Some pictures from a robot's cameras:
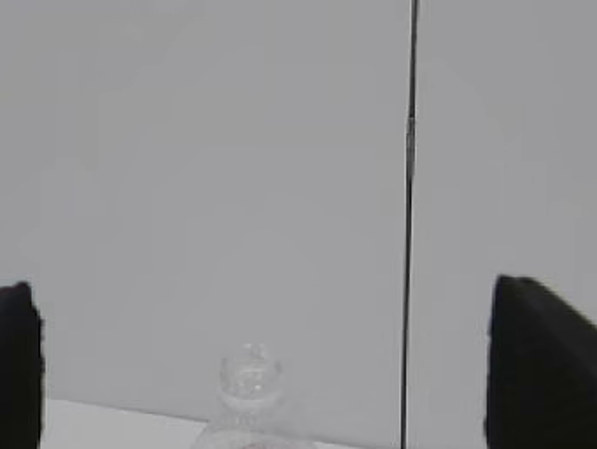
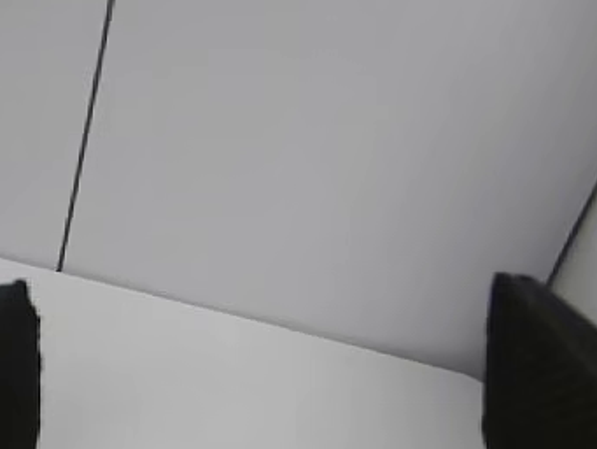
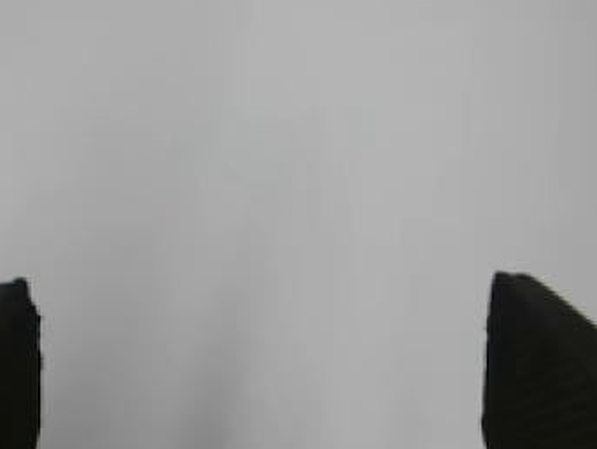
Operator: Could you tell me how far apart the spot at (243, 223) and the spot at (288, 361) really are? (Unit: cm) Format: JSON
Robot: {"result_cm": 6.5}
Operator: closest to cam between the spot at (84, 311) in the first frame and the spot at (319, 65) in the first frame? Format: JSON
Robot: {"result": "spot at (319, 65) in the first frame"}
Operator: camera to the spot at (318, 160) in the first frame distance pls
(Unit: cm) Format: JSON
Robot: {"result_cm": 58.7}
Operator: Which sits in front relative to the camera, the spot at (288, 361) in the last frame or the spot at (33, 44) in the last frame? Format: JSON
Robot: {"result": "spot at (288, 361) in the last frame"}
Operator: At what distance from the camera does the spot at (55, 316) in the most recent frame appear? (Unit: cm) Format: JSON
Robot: {"result_cm": 34.6}
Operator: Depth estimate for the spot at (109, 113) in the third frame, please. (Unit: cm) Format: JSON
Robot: {"result_cm": 40.0}
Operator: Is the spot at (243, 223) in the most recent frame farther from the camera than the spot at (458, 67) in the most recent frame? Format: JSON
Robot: {"result": false}
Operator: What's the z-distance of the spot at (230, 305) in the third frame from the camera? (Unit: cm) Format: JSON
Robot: {"result_cm": 35.8}
